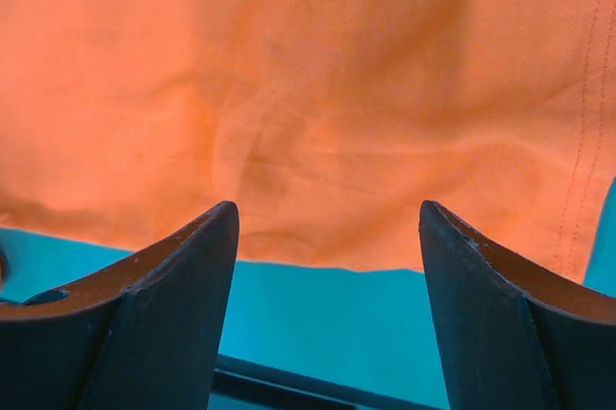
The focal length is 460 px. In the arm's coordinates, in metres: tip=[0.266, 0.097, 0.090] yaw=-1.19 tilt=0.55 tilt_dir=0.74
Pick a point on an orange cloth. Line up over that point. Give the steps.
Orange cloth: at (316, 40)
Where the gripper would land: (364, 132)
Gap right in the picture: about -0.022 m
Gap up in the picture: about 0.044 m
Picture right, in the arm's axes = (cos(yaw), sin(yaw)) = (cos(-1.19), sin(-1.19)) = (0.372, -0.928)
Picture up, in the arm's axes = (-sin(yaw), cos(yaw)) = (0.928, 0.372)
Move = gap right * picture right + gap up * picture up = -0.022 * (0.372, -0.928) + 0.044 * (0.928, 0.372) = (0.033, 0.037) m
Goal = tip + move = (0.266, 0.097) + (0.033, 0.037) = (0.299, 0.134) m
Length of the move = sqrt(0.033^2 + 0.037^2) = 0.050 m
Lined up to begin with (within 0.02 m)? 0.050 >= 0.02, so no
